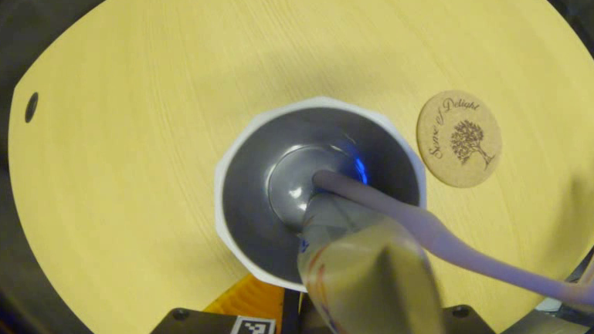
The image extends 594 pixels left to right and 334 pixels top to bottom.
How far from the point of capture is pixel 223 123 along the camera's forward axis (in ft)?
0.68

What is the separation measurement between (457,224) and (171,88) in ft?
1.00

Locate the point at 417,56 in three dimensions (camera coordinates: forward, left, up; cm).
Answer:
(19.6, -11.5, 12.1)

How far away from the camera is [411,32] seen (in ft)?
0.66

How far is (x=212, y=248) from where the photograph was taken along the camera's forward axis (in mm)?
195

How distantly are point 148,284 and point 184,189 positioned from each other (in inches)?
5.13

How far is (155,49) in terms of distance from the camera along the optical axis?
8.36 inches

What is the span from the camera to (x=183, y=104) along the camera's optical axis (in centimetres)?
21.0

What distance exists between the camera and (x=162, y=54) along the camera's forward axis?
21.2 cm

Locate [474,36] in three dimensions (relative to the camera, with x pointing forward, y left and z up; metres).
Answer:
(0.195, -0.207, 0.172)

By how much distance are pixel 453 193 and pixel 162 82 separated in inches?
11.90

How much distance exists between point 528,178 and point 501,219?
0.06 meters

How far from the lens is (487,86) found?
0.615 feet

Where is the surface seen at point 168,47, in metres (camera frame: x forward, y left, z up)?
(0.211, 0.143, 0.141)

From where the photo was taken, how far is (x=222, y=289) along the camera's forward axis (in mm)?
190

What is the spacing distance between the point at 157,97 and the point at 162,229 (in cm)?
14.6

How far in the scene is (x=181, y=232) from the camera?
0.20 metres
